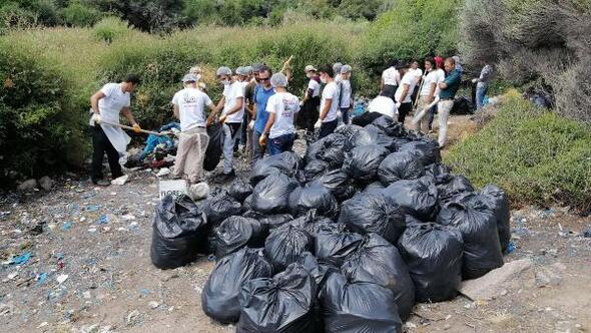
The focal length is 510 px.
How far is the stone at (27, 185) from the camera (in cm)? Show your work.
Opposite edges: (17, 188), (37, 183)
Actual span ≈ 27.1 cm
Span in pixels = √((37 − 17)² + (188 − 183)²) = 21 px
Depth = focal length × actual span ÷ span in pixels = 510 × 27.1 ÷ 21 = 658.1 cm
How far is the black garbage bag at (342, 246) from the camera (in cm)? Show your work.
Opposite edges: (314, 240), (363, 240)
Actual span ≈ 35.9 cm
Span in pixels = 363 − 314 = 49 px
Depth = focal length × actual span ÷ span in pixels = 510 × 35.9 ÷ 49 = 373.7 cm
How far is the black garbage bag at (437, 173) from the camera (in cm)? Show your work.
Opposite edges: (425, 173), (451, 173)
Actual span ≈ 27.0 cm
Span in pixels = 451 − 425 = 26 px
Depth = focal length × actual span ÷ span in pixels = 510 × 27.0 ÷ 26 = 529.6 cm
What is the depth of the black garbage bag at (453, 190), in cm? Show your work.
Opposite edges: (439, 198), (472, 184)
Actual span ≈ 34.1 cm
Span in pixels = √((472 − 439)² + (198 − 184)²) = 36 px
Depth = focal length × actual span ÷ span in pixels = 510 × 34.1 ÷ 36 = 483.1 cm
